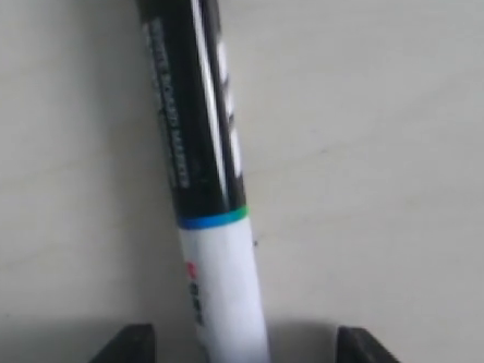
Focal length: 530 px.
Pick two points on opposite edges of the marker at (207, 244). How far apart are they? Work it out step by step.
Physical span ~ 1.4 cm
Edge pixels: (184, 249), (252, 237)
Apparent span = sqrt((252 - 184)**2 + (249 - 237)**2) = 69 px
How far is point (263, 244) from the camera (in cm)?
11.8
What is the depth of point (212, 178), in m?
0.10
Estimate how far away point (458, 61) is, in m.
0.11
